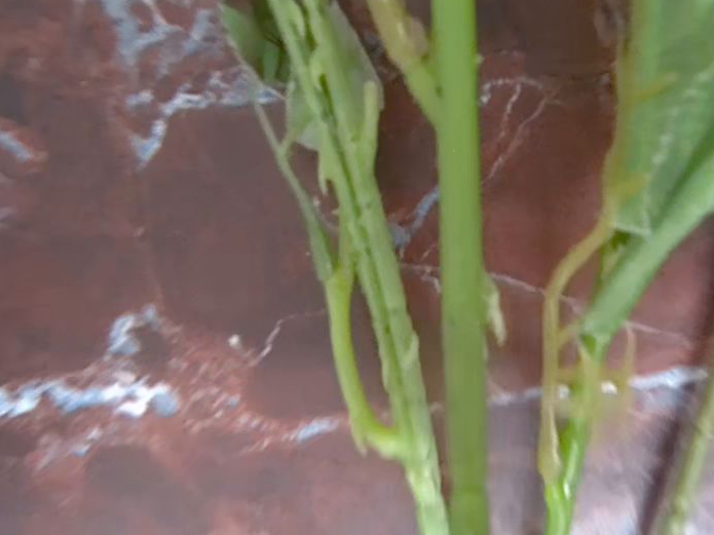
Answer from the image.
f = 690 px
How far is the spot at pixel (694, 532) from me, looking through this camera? Estimated at 12.5 cm.
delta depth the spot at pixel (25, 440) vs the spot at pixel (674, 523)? 2.6 cm, approximately.
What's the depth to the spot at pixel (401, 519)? Roughly 13.7 cm from the viewpoint.
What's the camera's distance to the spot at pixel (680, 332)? 12.0 cm or so.
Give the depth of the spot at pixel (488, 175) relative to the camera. That's 12.3 cm.
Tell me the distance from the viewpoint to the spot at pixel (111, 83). The depth is 13.6 cm.
